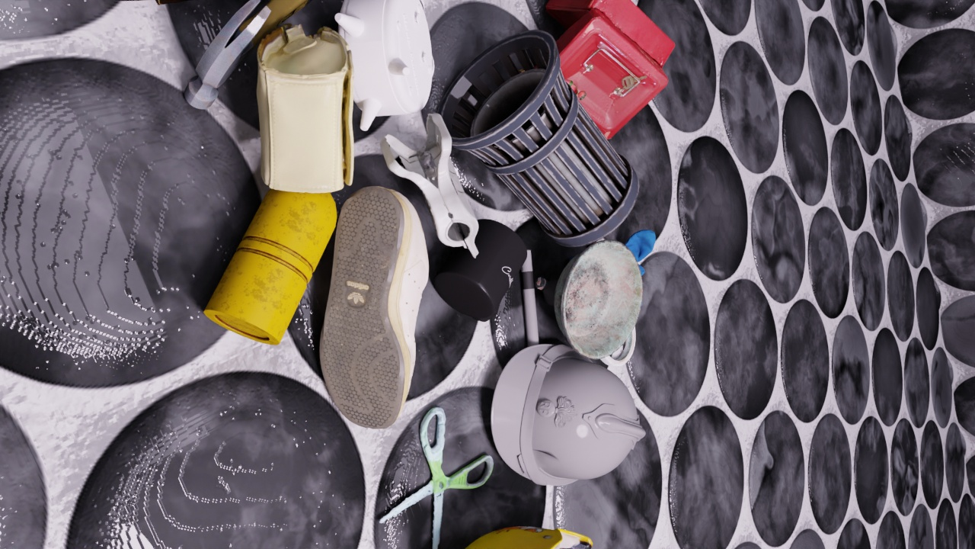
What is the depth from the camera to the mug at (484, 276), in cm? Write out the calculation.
Edges: (506, 226), (455, 310)
True size across the view ~ 11.6 cm
Apparent size = sqrt((506 - 455)**2 + (310 - 226)**2) = 98 px
Focal length ~ 700 px
Distance from the camera = focal length * true size / apparent size = 700 * 11.6 / 98 = 82.9 cm
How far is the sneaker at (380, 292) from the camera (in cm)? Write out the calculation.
Edges: (390, 188), (355, 425)
True size across the view ~ 24.4 cm
Apparent size = sqrt((390 - 355)**2 + (425 - 188)**2) = 240 px
Distance from the camera = focal length * true size / apparent size = 700 * 24.4 / 240 = 71.2 cm
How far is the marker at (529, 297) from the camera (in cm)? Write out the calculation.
Edges: (526, 250), (534, 344)
True size across the view ~ 12.3 cm
Apparent size = sqrt((534 - 526)**2 + (344 - 250)**2) = 94 px
Distance from the camera = focal length * true size / apparent size = 700 * 12.3 / 94 = 91.6 cm
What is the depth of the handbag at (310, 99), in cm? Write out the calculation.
Edges: (299, 25), (299, 192)
True size across the view ~ 14.7 cm
Apparent size = 192 - 25 = 167 px
Distance from the camera = focal length * true size / apparent size = 700 * 14.7 / 167 = 61.6 cm
